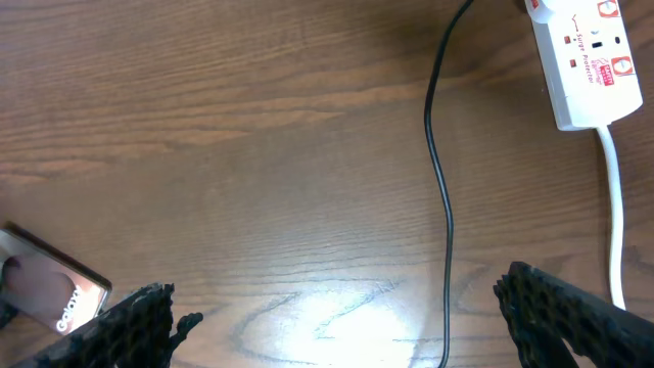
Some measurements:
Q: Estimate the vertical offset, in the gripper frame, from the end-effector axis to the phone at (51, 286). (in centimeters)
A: Down: 20.1 cm.
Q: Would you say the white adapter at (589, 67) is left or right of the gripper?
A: Right.
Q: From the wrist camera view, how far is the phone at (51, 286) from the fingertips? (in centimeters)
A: Roughly 44.2 cm.
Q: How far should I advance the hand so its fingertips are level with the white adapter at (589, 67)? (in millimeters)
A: Roughly 241 mm.
